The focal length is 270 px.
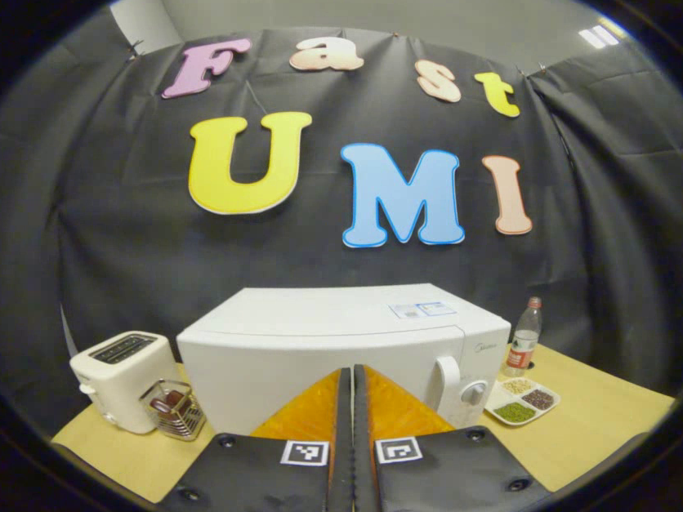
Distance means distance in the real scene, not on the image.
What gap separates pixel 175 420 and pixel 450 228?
84.2 cm

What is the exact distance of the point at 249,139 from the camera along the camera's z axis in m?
0.626

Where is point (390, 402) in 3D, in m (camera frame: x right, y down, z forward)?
(0.023, 0.078, 0.104)

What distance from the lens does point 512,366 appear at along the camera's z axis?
0.483m

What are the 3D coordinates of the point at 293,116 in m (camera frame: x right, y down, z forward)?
(-0.137, -0.449, 0.637)

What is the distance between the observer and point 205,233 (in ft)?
1.948

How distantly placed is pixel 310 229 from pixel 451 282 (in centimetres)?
44.0

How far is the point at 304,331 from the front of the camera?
29.5 cm

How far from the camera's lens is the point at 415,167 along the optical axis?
696 mm

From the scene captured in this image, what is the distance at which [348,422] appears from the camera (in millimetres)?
87

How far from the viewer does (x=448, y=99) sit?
0.708 meters

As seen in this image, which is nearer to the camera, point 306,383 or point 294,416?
point 294,416

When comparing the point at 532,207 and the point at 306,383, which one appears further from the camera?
the point at 532,207

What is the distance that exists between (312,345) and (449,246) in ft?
1.942

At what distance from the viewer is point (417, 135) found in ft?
2.282

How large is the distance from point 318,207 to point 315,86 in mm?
451

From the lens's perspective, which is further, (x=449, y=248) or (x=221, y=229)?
(x=449, y=248)

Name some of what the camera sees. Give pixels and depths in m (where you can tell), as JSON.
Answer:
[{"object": "wire basket", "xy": [174, 411]}, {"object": "toaster", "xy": [122, 380]}, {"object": "microwave", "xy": [309, 351], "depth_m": 0.252}, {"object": "white vertical handle", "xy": [446, 383], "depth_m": 0.247}]
